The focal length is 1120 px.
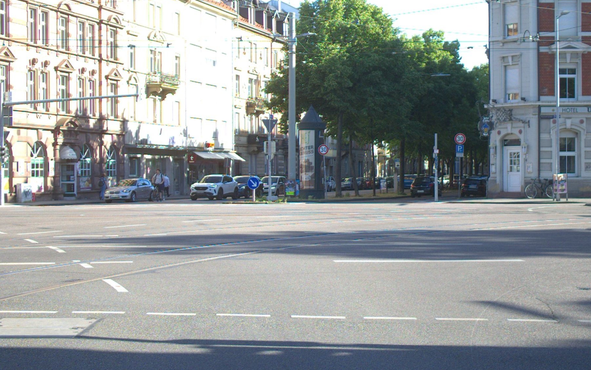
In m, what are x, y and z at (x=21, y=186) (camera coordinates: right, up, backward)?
(-15.34, -0.08, -62.88)

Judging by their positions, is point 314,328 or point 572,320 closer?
point 314,328

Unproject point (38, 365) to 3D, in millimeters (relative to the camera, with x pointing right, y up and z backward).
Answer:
(-1857, -1294, -8128)

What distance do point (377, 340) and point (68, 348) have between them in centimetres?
261

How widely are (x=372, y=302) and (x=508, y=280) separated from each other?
9.98 ft

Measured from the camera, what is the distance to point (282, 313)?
11128mm

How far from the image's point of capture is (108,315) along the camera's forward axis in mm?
10763

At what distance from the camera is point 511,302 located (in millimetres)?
12418

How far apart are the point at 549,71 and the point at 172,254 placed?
4272 cm

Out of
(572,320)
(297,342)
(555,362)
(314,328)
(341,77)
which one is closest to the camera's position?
(555,362)

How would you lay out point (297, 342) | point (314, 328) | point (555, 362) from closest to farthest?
point (555, 362) < point (297, 342) < point (314, 328)

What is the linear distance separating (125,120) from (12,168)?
1781 cm

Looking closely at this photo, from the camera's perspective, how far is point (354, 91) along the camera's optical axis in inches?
2697

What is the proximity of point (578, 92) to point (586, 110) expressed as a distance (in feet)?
20.7

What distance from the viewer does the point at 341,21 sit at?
67853 mm

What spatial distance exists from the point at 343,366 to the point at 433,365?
2.31ft

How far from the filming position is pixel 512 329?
10440mm

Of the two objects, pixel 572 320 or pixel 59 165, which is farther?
pixel 59 165

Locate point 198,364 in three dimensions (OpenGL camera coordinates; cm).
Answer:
(-72, -133, -839)

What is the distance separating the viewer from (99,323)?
1006 cm

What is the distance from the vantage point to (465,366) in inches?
333

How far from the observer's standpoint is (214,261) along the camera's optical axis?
1681 centimetres
